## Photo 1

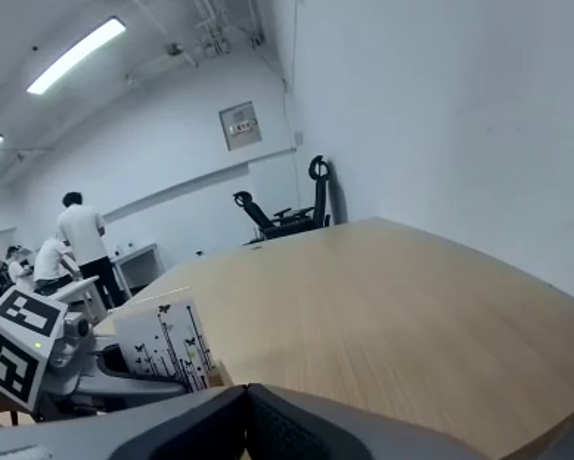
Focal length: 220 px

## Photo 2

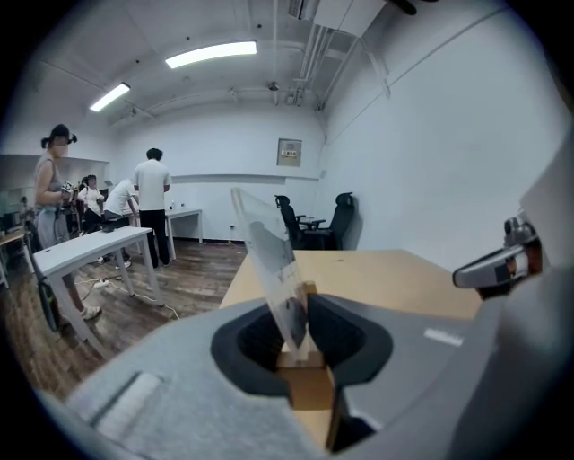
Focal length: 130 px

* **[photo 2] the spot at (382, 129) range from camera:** 3.0 feet
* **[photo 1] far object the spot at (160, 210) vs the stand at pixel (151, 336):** the spot at (160, 210)
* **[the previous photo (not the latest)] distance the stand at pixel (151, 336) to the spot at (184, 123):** 10.5 feet
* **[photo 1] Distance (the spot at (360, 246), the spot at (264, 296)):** 1.1 feet
